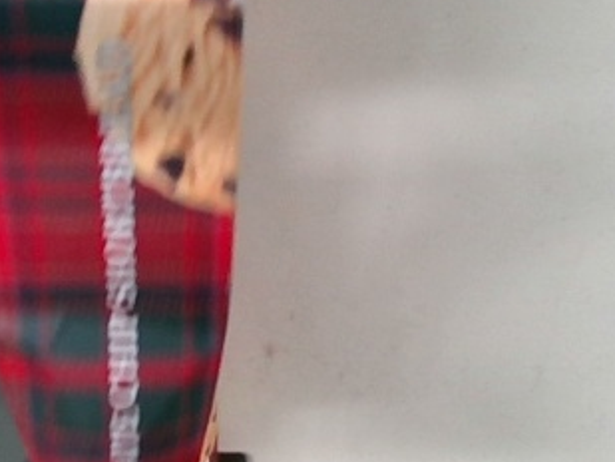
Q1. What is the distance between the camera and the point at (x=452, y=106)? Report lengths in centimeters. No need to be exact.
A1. approximately 21 centimeters

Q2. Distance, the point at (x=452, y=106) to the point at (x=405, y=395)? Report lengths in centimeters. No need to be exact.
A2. approximately 9 centimeters

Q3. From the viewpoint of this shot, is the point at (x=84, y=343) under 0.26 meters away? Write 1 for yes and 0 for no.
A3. 1

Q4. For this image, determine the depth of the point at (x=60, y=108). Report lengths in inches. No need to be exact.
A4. approximately 4 inches

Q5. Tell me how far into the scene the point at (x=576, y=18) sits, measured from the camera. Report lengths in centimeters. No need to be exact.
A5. approximately 20 centimeters

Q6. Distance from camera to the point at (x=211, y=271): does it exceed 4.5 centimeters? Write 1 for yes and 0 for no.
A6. 1

